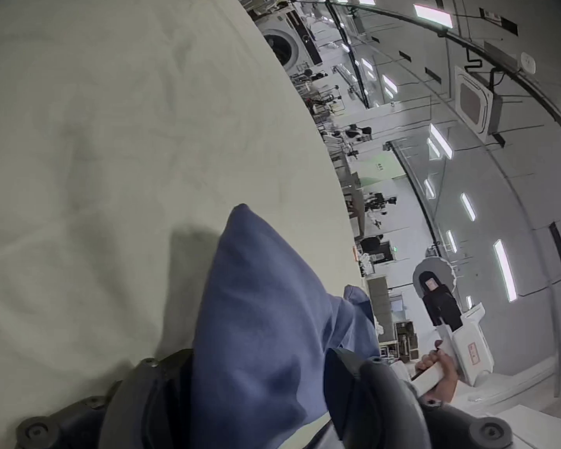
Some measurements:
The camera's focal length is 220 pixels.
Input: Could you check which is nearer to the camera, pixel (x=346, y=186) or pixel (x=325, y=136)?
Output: pixel (x=325, y=136)
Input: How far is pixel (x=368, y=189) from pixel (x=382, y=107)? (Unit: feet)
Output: 11.5 ft
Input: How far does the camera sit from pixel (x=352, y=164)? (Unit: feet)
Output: 19.7 ft
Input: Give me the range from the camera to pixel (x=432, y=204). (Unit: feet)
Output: 28.8 ft
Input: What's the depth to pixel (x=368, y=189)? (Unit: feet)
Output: 18.3 ft
